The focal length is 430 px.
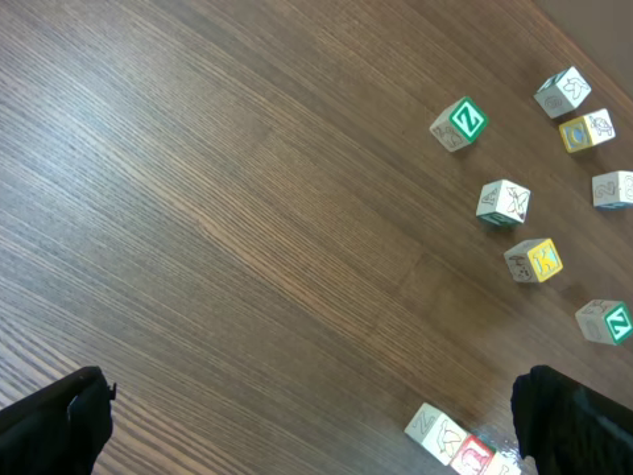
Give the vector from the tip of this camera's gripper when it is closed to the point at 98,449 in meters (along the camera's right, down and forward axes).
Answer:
(-0.047, 0.012, -0.003)

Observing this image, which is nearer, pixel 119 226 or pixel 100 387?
pixel 100 387

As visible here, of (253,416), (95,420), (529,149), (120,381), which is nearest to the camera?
(95,420)

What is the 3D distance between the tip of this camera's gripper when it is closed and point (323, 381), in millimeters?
253

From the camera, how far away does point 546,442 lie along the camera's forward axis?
3.45 inches

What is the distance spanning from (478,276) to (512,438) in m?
0.15

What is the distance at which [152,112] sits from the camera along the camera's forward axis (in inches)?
12.55

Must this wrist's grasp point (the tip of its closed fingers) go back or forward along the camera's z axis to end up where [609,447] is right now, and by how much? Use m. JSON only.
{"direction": "back", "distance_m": 0.026}

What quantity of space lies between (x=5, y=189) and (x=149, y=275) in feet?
0.36

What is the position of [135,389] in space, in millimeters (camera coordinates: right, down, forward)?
(-128, 107, 299)

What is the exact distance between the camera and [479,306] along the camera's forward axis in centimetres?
38.0

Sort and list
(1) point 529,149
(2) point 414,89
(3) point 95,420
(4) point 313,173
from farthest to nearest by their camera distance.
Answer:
1. (1) point 529,149
2. (2) point 414,89
3. (4) point 313,173
4. (3) point 95,420

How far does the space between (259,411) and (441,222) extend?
0.22m

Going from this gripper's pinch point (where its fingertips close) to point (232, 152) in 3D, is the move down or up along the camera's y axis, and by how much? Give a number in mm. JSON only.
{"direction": "up", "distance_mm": 100}

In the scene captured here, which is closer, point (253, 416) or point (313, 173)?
point (253, 416)

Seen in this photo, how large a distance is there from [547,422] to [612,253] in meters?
0.42

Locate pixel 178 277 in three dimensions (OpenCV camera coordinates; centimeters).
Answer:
(-10.1, 2.9, 31.3)

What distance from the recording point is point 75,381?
0.277 ft

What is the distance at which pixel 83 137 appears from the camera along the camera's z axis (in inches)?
11.98

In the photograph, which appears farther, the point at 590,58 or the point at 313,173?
the point at 590,58

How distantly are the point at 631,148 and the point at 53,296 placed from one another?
21.76 inches

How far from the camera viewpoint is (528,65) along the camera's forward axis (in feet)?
1.38

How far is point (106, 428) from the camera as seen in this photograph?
9.7 cm

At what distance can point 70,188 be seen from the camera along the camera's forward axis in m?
0.30

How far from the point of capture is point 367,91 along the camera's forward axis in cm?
36.9

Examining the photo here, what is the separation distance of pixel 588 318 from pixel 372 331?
0.21 m

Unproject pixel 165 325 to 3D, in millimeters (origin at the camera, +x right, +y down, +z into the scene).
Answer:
(-109, 63, 308)
